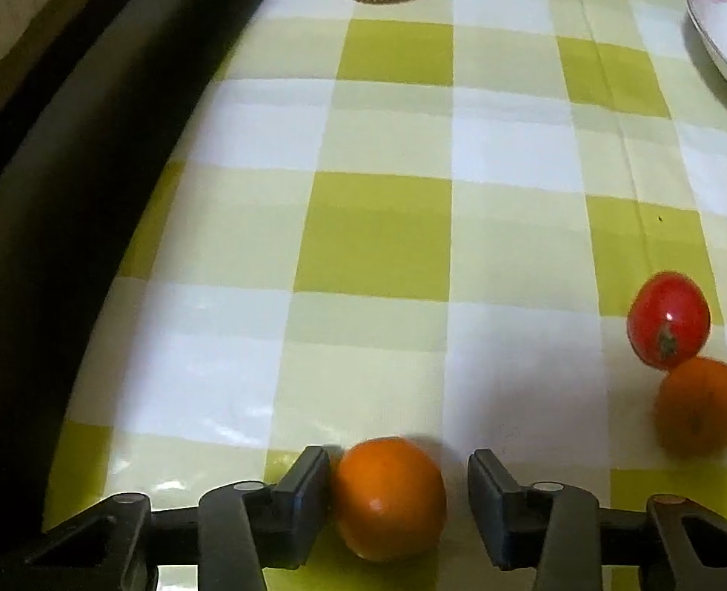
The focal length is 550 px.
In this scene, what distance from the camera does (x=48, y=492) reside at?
0.167 meters

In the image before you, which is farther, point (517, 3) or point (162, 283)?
point (517, 3)

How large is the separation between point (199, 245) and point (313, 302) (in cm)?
5.3

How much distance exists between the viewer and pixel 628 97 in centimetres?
24.6

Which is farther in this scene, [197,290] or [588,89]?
[588,89]

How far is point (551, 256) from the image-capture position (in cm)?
20.3

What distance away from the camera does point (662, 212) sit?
0.698 feet

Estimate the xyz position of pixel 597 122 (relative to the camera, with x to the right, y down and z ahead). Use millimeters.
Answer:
(109, -84, 237)

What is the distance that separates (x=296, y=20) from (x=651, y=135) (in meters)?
0.196

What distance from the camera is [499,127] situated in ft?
0.774

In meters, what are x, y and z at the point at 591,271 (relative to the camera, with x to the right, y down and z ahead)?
(0.087, -0.010, 0.200)

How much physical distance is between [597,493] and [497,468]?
5.7 centimetres

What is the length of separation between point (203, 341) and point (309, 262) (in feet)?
0.158

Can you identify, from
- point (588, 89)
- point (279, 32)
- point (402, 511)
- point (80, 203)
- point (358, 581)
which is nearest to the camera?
point (402, 511)

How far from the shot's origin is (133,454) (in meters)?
0.172

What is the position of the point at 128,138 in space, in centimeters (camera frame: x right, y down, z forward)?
(-10.4, -7.0, 22.3)

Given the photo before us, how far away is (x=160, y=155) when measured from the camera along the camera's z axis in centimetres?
23.3

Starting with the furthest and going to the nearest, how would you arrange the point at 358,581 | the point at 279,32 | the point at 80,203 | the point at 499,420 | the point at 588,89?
the point at 279,32 > the point at 588,89 > the point at 80,203 > the point at 499,420 > the point at 358,581

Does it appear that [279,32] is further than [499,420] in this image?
Yes

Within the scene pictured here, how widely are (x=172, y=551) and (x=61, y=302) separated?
0.442 ft

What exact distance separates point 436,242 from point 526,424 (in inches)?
2.98

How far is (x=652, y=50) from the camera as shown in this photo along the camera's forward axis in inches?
10.45

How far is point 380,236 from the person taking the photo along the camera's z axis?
8.25 inches
